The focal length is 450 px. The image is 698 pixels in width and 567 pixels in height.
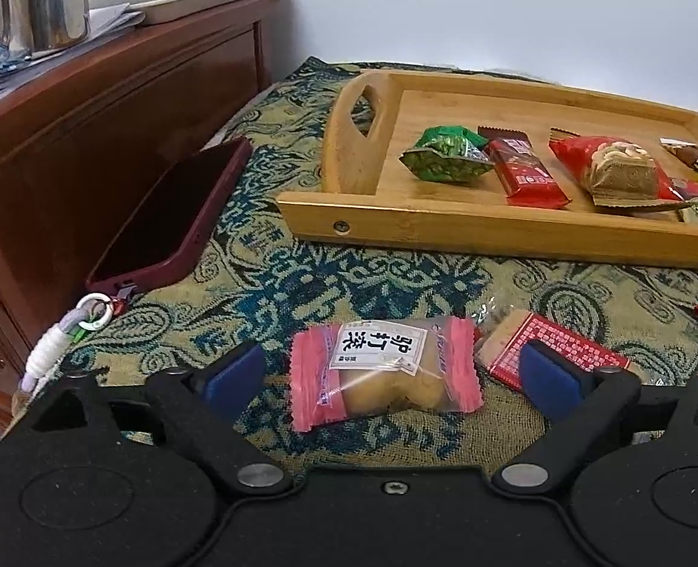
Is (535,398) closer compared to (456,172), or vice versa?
(535,398)

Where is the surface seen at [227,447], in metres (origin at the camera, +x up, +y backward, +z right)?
(-0.028, -0.072, -0.021)

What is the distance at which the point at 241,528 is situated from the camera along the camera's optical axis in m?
0.054

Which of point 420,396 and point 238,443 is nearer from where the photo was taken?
point 238,443

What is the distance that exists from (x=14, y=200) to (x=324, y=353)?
0.186 metres

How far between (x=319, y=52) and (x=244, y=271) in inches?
19.42

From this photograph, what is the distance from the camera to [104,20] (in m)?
0.280

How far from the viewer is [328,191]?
0.224m

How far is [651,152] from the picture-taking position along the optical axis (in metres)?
0.299

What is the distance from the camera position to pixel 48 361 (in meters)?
0.191

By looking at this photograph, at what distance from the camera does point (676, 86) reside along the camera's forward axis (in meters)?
0.500

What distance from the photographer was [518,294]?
19.7 cm

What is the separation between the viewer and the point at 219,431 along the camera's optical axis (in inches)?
3.02

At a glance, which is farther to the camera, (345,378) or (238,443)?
(345,378)

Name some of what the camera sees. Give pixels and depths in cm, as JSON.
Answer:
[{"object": "bamboo tray", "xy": [518, 233], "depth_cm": 20.3}, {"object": "wooden cabinet", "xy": [35, 145], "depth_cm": 19.4}, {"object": "green pack", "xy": [449, 155], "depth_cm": 23.3}, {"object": "dark red phone", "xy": [168, 217], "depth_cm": 27.0}, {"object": "pink-wrapped pastry", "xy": [385, 372], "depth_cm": 14.6}]

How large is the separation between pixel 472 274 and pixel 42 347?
22.6 cm

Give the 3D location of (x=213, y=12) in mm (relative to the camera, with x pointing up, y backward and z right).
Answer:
(250, -357, -135)

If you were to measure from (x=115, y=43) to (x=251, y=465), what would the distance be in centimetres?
32.3
